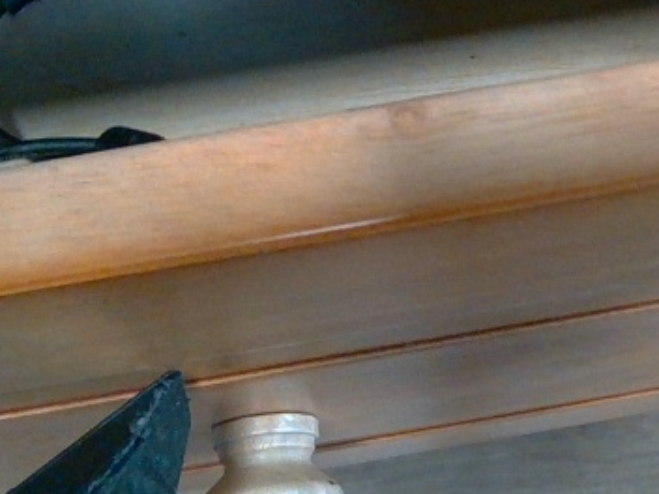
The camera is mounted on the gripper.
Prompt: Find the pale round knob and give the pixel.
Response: (268, 478)

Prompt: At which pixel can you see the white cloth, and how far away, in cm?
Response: not visible

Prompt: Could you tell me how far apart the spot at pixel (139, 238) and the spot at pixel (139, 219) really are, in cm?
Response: 0.2

